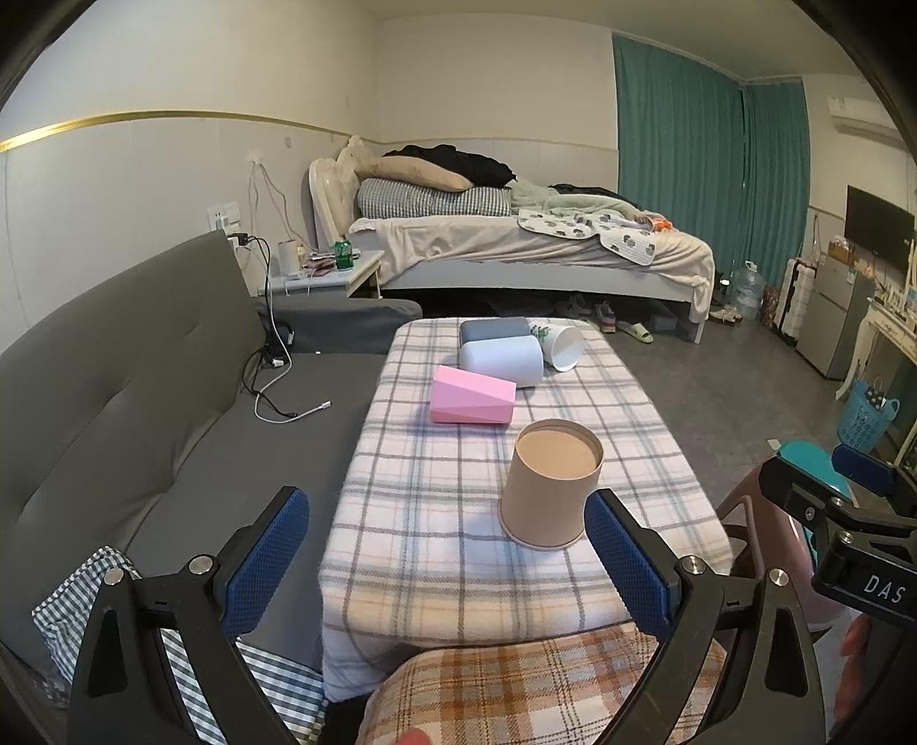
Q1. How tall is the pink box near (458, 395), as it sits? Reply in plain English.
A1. In this pose, the height of the pink box near (458, 395) is 6.0 centimetres.

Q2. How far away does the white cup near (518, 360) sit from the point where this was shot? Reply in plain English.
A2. From the viewpoint of this photo, the white cup near (518, 360) is 45.6 centimetres away.

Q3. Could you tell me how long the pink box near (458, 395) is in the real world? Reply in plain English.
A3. The longest side of the pink box near (458, 395) is approximately 9.6 centimetres.

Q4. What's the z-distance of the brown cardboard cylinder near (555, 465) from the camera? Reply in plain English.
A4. As far as I can tell, the brown cardboard cylinder near (555, 465) is 26.2 centimetres from the camera.

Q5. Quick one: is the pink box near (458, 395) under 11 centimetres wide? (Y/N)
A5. Y

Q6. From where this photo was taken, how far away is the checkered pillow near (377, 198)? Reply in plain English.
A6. The estimated depth of the checkered pillow near (377, 198) from the camera is 168.4 centimetres.

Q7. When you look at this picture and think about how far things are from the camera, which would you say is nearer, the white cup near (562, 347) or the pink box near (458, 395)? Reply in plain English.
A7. Weighing the white cup near (562, 347) against the pink box near (458, 395) for camera distance, the nearer is the pink box.

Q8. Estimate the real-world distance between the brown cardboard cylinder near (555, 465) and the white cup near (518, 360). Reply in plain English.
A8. The distance from the brown cardboard cylinder near (555, 465) to the white cup near (518, 360) is 21.8 centimetres.

